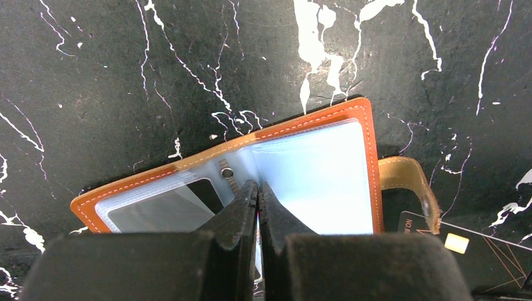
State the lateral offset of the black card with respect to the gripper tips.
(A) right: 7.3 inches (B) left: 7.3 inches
A
